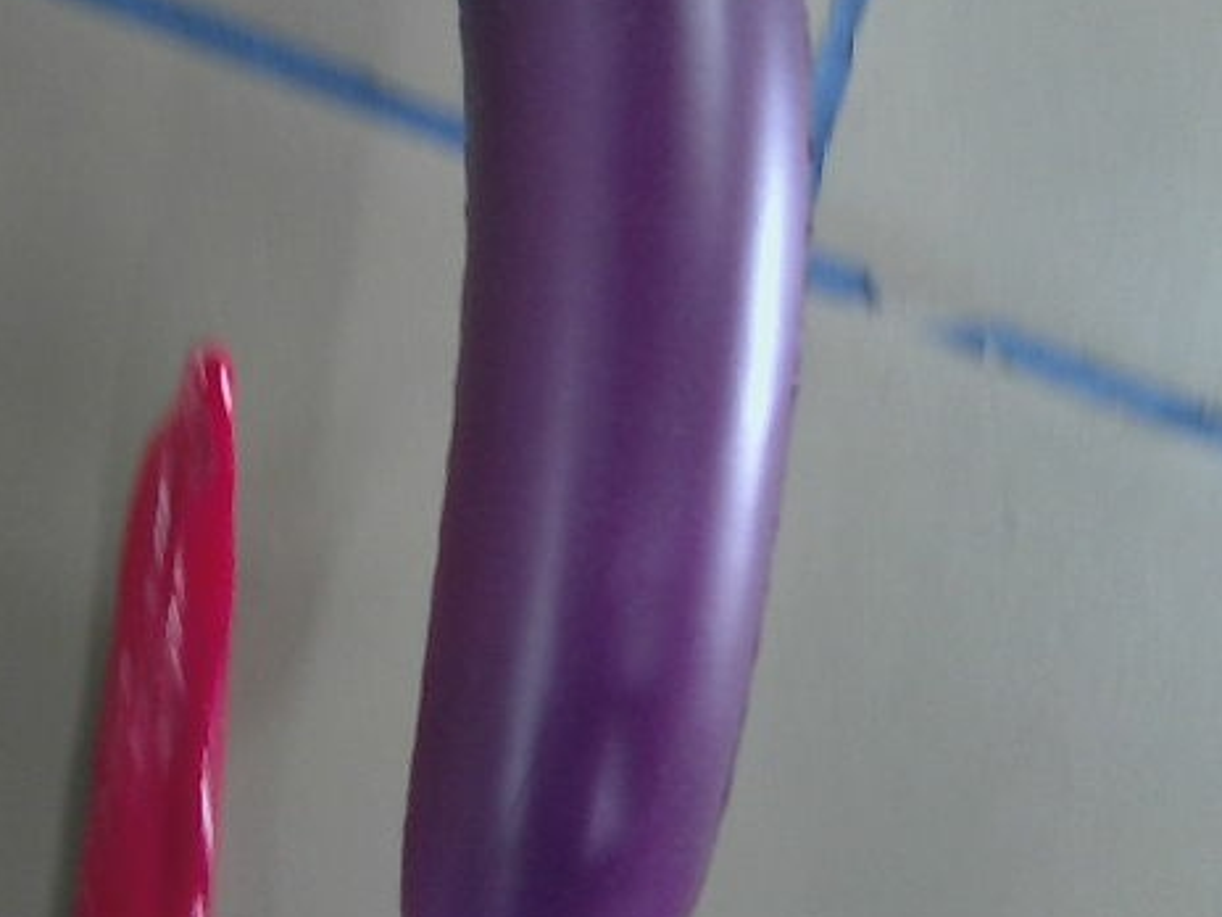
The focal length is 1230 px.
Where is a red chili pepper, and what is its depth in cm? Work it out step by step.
Location: (146, 865)
Edge pixels: (106, 681), (224, 689)
Size in pixels = sqrt((224 - 106)^2 + (689 - 681)^2) = 118 px
True size: about 2.4 cm
Depth = focal length * true size / size in pixels = 1230 * 2.4 / 118 = 25.0 cm
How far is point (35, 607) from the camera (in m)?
0.269
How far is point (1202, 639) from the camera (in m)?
0.315
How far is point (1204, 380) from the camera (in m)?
0.319
